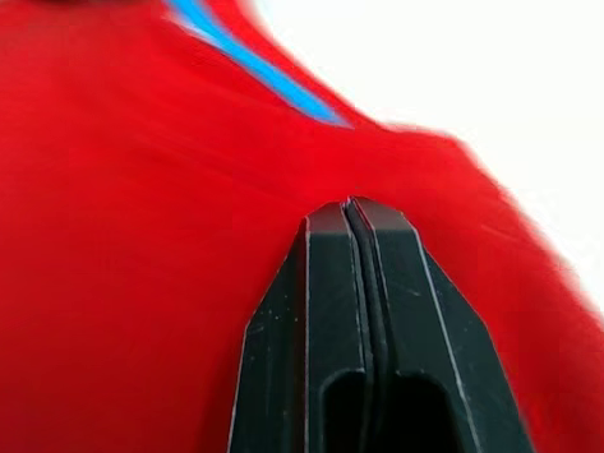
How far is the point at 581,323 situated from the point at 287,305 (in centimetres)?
5.0

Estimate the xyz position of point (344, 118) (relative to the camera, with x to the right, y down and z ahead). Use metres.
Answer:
(0.010, -0.026, 0.121)

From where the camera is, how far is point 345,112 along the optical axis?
0.123 m

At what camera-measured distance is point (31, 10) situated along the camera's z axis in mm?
148

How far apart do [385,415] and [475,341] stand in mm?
14

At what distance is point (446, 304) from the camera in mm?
63

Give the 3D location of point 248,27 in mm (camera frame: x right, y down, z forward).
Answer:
(-16, -61, 152)

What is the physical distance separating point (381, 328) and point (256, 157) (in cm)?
6.0

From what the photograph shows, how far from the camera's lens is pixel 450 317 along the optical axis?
0.061 metres

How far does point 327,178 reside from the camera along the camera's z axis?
0.108 m

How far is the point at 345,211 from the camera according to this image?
8.3 cm

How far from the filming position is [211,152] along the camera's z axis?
11.1 centimetres

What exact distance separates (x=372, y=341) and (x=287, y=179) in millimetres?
55

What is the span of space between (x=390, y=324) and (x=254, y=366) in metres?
0.017

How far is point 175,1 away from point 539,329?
13.6cm

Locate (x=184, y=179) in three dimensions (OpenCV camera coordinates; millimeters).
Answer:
(-25, -10, 106)

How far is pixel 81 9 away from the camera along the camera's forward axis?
5.81 inches

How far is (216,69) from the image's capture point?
0.130 metres
